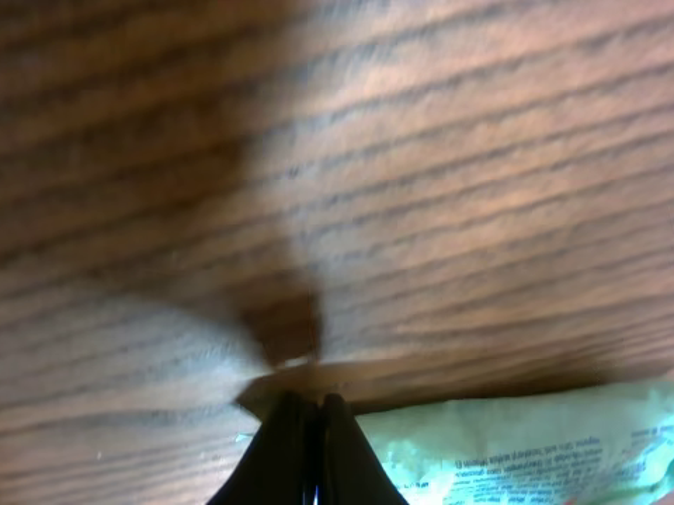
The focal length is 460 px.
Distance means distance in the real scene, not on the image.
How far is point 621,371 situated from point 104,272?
14.2 centimetres

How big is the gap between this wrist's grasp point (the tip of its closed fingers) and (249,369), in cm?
1.6

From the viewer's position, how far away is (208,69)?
6.5cm

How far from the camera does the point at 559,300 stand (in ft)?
0.373

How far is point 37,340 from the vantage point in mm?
81

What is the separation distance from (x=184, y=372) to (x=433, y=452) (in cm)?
6.0

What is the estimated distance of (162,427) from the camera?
10.2cm

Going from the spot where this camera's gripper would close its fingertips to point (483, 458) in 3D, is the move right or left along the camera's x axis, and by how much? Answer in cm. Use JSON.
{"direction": "right", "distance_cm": 4.1}

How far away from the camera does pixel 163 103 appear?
0.215ft

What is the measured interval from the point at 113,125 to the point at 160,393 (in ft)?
0.192

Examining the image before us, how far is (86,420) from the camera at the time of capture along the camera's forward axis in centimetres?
9.4

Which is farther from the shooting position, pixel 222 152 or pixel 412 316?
pixel 412 316

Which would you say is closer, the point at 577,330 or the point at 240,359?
the point at 240,359

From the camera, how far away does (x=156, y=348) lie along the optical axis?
0.293 ft

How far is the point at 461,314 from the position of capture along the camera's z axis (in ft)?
0.352

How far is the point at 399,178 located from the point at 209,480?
9.2 centimetres

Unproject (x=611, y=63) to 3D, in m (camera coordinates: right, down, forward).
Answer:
(0.048, -0.033, 0.082)

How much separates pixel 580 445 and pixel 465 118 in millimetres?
83

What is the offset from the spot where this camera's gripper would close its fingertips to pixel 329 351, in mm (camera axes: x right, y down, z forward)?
(5, -12, 7)

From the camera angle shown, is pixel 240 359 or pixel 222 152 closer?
pixel 222 152

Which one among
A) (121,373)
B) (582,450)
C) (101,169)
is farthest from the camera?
(582,450)

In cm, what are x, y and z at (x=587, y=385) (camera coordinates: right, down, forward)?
(7.4, 3.9, 13.8)

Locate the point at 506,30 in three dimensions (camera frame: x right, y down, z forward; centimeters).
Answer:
(2.7, -3.5, 7.4)

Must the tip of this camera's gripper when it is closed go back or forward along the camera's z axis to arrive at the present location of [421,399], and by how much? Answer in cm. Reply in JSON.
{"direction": "forward", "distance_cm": 2.6}

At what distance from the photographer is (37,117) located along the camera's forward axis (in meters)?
0.062

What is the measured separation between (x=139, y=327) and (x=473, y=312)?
0.240ft

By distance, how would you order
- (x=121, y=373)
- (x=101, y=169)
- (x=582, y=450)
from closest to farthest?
(x=101, y=169) < (x=121, y=373) < (x=582, y=450)
